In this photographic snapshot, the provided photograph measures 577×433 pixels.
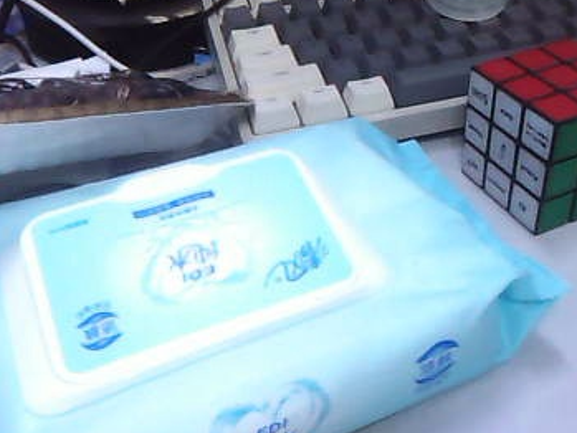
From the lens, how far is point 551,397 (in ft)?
0.831

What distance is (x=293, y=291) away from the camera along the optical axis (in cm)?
22.8

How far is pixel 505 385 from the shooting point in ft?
0.849

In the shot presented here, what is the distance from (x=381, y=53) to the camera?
37.0cm

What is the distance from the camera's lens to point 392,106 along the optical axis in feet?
1.109

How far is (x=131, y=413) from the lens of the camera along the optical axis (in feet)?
0.666

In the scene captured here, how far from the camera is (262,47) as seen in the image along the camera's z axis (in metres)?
0.372
